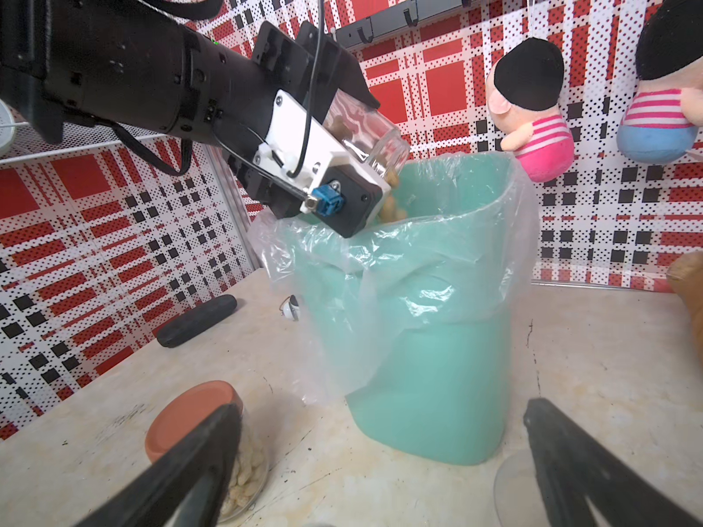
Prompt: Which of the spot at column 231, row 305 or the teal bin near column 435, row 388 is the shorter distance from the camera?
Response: the teal bin near column 435, row 388

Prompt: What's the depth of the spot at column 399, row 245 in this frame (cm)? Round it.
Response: 18 cm

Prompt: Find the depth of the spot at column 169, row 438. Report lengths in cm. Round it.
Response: 29 cm

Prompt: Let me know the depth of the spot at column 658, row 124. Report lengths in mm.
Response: 309 mm

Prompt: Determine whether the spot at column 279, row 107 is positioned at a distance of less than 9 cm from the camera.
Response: no

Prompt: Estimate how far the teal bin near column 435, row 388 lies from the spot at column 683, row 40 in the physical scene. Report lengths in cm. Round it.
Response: 43 cm

